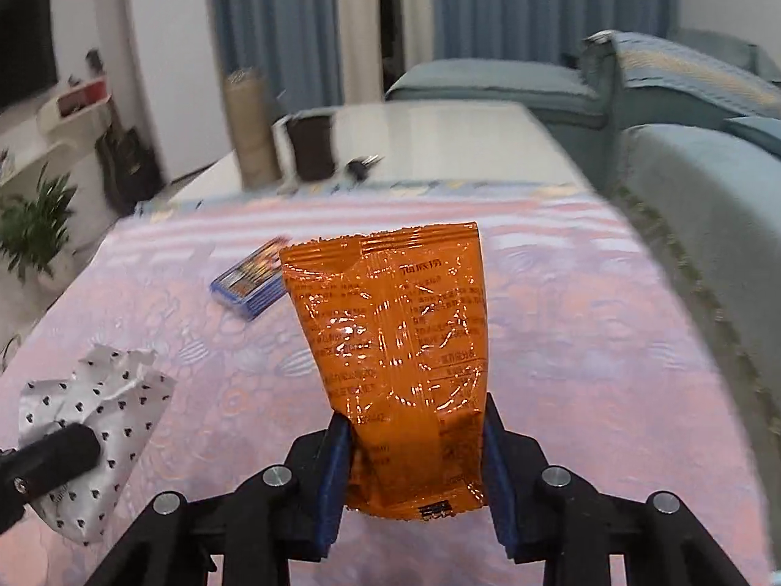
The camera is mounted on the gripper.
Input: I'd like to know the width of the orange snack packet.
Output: Approx. 4.8cm
